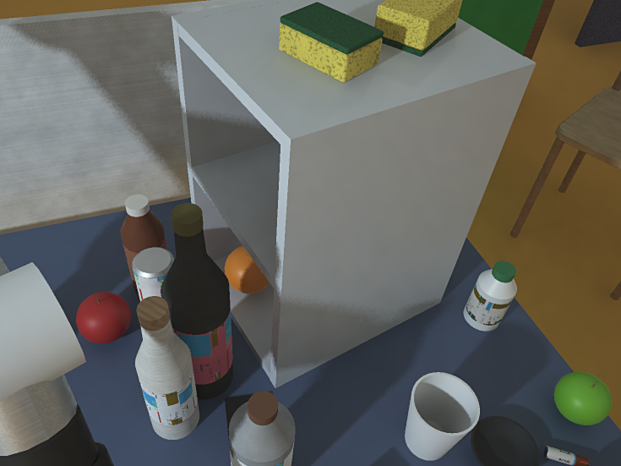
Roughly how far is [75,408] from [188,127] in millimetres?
373

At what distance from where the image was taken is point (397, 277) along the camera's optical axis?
723mm

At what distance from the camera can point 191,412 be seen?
2.150 feet

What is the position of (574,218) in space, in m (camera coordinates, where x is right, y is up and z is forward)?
(1.003, 0.054, 2.107)

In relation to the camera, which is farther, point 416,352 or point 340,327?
point 416,352

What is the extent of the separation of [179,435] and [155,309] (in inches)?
8.84

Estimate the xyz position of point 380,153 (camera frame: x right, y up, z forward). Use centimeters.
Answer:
(6.7, 7.6, 52.7)

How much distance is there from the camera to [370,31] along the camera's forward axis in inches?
20.46

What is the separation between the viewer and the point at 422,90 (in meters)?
0.518

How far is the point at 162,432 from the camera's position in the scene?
0.666 metres

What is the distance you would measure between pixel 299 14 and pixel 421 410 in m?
0.495

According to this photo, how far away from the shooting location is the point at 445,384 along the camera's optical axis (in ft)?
2.200

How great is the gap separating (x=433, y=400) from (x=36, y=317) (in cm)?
49.6

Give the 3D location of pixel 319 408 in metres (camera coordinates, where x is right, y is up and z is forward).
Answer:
(0.012, -0.232, 0.722)

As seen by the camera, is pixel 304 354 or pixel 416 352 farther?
pixel 416 352

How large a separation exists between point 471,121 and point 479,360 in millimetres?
378

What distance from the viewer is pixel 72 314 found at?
0.795 metres

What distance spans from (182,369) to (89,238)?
41.0 cm

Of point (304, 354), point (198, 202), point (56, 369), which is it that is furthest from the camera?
point (198, 202)

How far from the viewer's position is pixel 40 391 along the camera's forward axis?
1.254 feet

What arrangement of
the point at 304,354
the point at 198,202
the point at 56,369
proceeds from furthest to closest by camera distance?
the point at 198,202 → the point at 304,354 → the point at 56,369

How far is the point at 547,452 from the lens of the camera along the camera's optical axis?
693 mm
